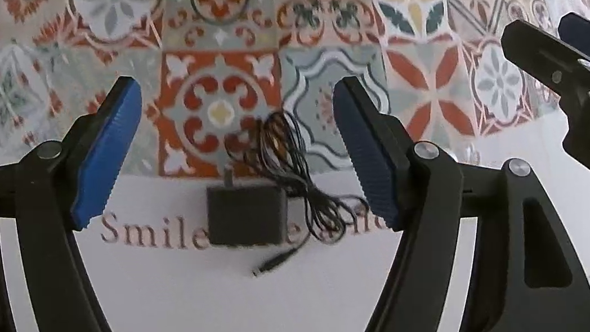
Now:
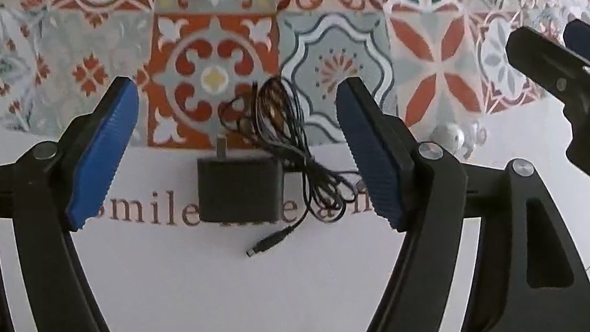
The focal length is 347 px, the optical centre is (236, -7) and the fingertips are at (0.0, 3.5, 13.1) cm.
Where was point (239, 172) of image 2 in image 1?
[245, 198]
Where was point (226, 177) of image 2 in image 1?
[233, 203]
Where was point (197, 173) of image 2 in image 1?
[206, 201]
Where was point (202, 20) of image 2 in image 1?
[208, 57]
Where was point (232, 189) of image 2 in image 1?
[239, 214]
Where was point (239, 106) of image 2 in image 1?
[244, 138]
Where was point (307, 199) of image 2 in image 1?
[309, 222]
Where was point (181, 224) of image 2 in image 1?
[191, 247]
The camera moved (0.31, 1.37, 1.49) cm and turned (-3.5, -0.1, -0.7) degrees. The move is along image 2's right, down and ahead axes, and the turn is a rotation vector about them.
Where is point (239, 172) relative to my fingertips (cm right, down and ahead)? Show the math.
In image 1: (245, 198)
Lens distortion: too large to triangulate
Estimated depth: about 18.8 cm
Right of the camera: about 0.1 cm
Down from the camera: about 10.7 cm
Offset = (right, down, depth) - fingertips = (0.1, 10.7, 18.8) - (0.0, 3.5, 13.1) = (0.1, 7.2, 5.7) cm
Between the fingers? no
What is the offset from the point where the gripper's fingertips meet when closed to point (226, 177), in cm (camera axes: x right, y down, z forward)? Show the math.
In image 1: (233, 203)
Lens distortion: too large to triangulate
Estimated depth: about 18.6 cm
Right of the camera: about -0.6 cm
Down from the camera: about 11.0 cm
Offset = (right, down, depth) - fingertips = (-0.6, 11.0, 18.6) - (0.0, 3.5, 13.1) = (-0.6, 7.5, 5.5) cm
Between the fingers? no
